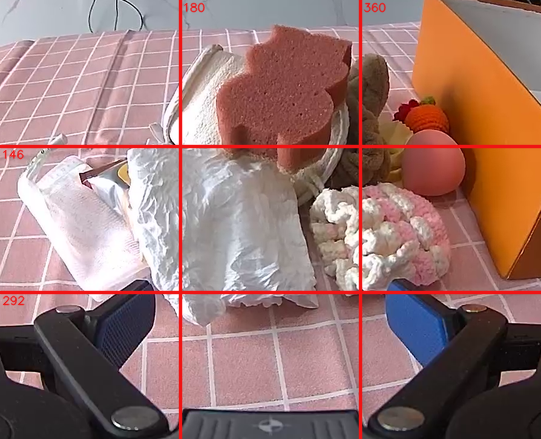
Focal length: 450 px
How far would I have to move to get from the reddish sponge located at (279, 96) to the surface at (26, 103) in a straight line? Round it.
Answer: 14 inches.
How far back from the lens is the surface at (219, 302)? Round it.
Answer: 10 inches.
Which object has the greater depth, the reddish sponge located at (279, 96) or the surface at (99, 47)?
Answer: The surface at (99, 47).
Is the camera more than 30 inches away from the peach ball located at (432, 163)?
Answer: No.
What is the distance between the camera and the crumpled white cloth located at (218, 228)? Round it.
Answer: 10 inches.
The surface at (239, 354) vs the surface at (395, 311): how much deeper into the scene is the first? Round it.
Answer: 5 inches.
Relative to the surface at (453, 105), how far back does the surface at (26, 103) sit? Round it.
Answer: 4 inches.
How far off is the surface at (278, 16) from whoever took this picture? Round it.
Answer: 60 inches.
